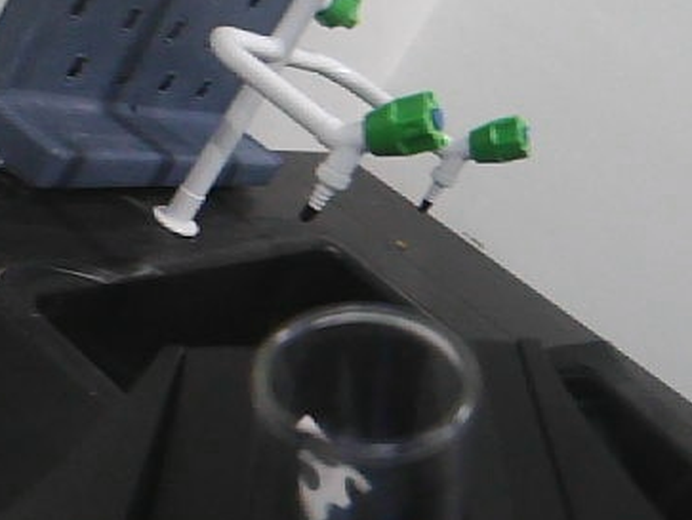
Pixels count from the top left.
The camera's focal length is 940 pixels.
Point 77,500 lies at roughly 0.087 meters from the camera.
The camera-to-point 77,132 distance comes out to 0.778 meters.
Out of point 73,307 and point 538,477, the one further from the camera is point 73,307.
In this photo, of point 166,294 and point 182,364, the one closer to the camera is point 182,364.
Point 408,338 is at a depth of 0.096 meters.
